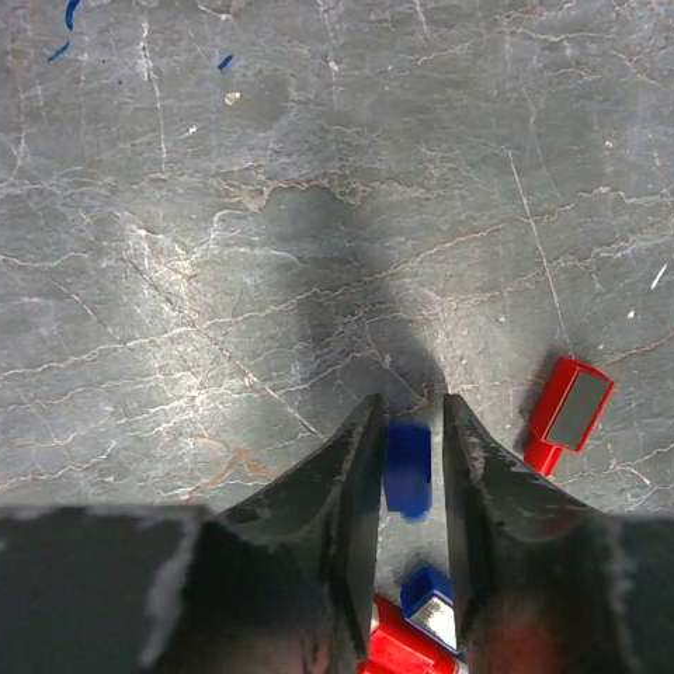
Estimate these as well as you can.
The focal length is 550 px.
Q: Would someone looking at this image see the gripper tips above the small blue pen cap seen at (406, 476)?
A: Yes.
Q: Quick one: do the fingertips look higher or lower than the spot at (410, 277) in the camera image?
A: The fingertips are lower in the camera image.
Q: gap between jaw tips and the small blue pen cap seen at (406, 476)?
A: Distance is 1.9 cm.
